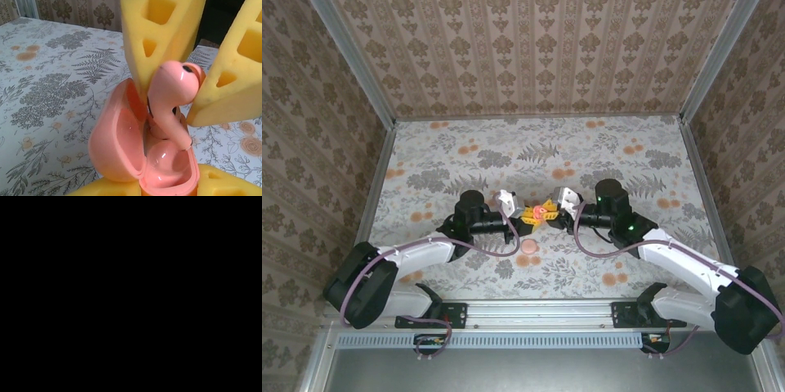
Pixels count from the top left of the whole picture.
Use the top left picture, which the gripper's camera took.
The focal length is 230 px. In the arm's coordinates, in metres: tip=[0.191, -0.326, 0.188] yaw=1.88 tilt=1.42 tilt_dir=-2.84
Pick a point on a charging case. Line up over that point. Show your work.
Charging case: pixel (165, 187)
Going straight down, the gripper lands at: (169, 176)
Error right in the picture: about -0.002 m
Error up in the picture: about -0.012 m
Picture right, in the arm's axes = (cos(yaw), sin(yaw)) = (cos(1.88), sin(1.88)) = (-0.304, 0.953)
Picture up, in the arm's axes = (-sin(yaw), cos(yaw)) = (-0.953, -0.304)
Move = error right * picture right + error up * picture up = -0.002 * (-0.304, 0.953) + (-0.012) * (-0.953, -0.304) = (0.012, 0.002) m
New position = tip + move = (0.191, -0.326) + (0.012, 0.002) = (0.203, -0.324) m
Distance to move = sqrt(0.012^2 + 0.002^2) = 0.012 m
Lined up before moving (within 0.02 m)? 0.012 < 0.02, so yes
